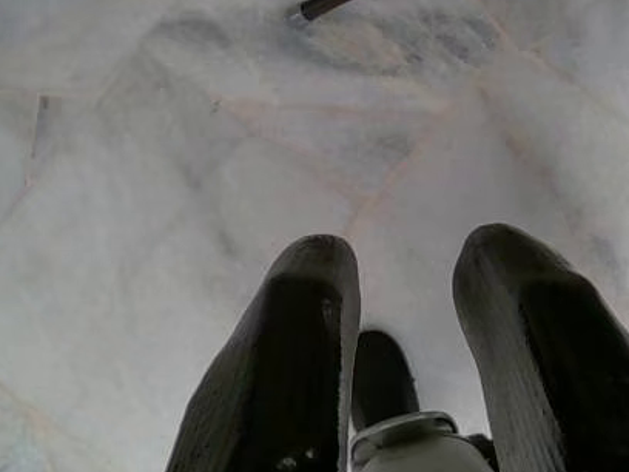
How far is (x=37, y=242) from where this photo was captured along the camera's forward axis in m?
0.728

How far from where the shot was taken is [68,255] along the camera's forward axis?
723mm

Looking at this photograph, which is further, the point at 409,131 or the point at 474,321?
the point at 409,131

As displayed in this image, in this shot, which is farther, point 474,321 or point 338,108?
point 338,108

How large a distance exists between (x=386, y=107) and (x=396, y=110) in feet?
0.042

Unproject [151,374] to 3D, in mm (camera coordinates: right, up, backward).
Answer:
(-175, -149, -703)

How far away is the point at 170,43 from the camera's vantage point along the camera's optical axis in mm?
731

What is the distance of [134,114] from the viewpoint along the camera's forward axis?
72.9cm

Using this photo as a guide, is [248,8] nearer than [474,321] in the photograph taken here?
No

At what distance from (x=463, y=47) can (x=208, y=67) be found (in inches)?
11.49

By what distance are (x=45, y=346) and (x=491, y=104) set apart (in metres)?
0.562

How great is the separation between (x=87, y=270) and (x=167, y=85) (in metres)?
0.226

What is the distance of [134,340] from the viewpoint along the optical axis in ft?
2.323

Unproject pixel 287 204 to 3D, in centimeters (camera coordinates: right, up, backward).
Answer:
(-2.8, 3.5, -70.2)

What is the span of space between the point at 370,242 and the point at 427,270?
69 mm

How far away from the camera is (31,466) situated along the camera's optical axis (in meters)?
0.708

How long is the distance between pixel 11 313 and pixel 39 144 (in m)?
0.192

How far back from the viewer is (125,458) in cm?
69.8

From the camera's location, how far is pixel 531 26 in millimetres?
693

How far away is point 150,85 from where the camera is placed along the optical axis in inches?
28.72

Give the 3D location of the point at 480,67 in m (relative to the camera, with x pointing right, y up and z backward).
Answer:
(0.189, 0.192, -0.694)
